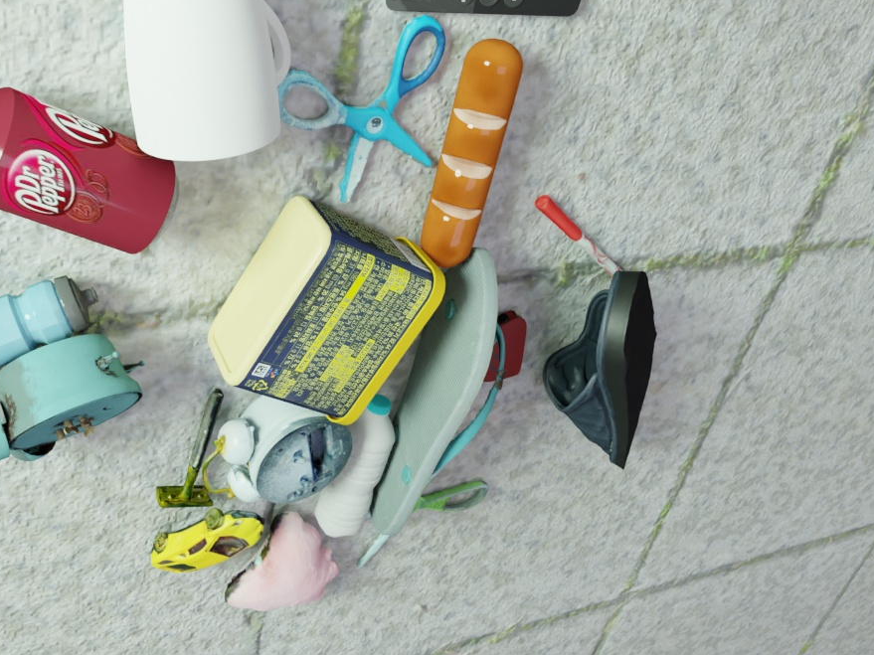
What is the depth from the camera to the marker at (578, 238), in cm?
74.1
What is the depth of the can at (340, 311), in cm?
63.2
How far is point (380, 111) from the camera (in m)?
0.587
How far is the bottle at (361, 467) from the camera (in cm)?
75.9
